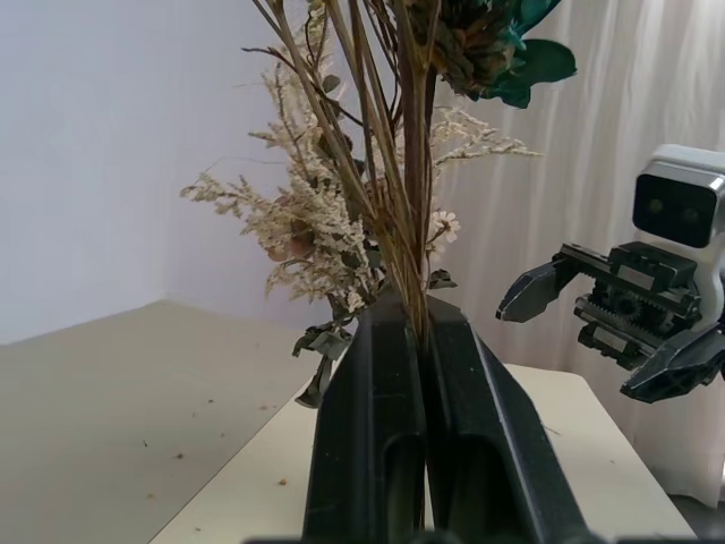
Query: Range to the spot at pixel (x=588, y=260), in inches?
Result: 10.1
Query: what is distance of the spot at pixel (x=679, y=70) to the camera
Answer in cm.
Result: 105.0
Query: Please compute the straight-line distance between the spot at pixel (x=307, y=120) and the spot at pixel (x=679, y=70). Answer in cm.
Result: 122.0
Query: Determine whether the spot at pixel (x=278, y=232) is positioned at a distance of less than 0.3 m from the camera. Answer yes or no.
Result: yes
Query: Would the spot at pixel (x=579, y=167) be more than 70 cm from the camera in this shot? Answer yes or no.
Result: yes
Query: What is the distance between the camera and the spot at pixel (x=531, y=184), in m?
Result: 1.192
